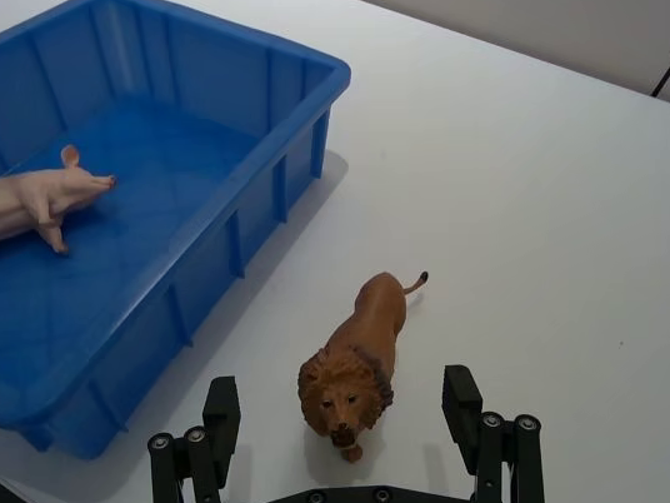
- spatial distance the box at (x=210, y=265) to the lion at (x=355, y=364): 92 mm
- pixel (x=4, y=427) depth from viewpoint: 135 mm
- d(the pink pig at (x=5, y=204), pixel (x=578, y=198)): 339 mm
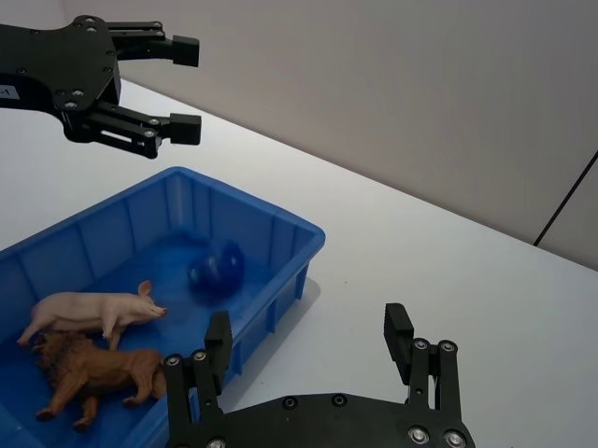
- spatial distance the blue doll at (x=217, y=271) to pixel (x=291, y=147): 332 mm
- the blue doll at (x=217, y=271) depth from viewpoint: 324 mm
- d(pixel (x=344, y=278), pixel (x=387, y=169)): 251 mm
